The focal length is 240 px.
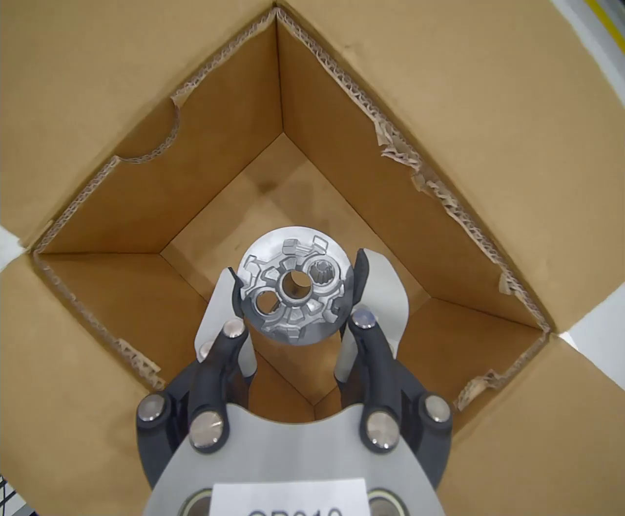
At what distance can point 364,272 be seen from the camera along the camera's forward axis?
0.105 meters

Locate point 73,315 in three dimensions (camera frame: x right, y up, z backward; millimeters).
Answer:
(-144, -34, -142)

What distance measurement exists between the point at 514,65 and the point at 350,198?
177mm

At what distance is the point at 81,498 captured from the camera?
13.5 cm

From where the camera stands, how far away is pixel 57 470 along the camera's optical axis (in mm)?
134

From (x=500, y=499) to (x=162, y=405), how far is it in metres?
0.243

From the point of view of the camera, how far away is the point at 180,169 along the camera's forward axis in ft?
0.653

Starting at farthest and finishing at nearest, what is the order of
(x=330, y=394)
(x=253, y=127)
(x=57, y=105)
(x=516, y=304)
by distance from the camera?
1. (x=330, y=394)
2. (x=253, y=127)
3. (x=516, y=304)
4. (x=57, y=105)

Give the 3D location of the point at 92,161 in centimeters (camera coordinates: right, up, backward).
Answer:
(-12.9, 6.1, -13.6)

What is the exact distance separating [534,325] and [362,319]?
0.594 feet

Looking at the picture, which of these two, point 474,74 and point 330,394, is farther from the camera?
point 330,394

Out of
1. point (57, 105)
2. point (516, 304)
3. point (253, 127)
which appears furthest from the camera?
point (253, 127)

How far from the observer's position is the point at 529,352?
0.168 m

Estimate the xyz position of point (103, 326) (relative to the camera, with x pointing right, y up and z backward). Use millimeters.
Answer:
(-133, -43, -152)

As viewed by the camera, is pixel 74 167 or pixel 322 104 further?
pixel 322 104

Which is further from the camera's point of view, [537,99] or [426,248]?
[426,248]

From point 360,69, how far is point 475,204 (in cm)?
11.1

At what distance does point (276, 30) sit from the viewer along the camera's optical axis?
5.84 inches

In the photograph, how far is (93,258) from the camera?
18.8 cm

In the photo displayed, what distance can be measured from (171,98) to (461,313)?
0.311 m

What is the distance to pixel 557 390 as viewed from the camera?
15.1cm

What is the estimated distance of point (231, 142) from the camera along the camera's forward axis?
0.223 m

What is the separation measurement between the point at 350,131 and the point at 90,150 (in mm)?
173
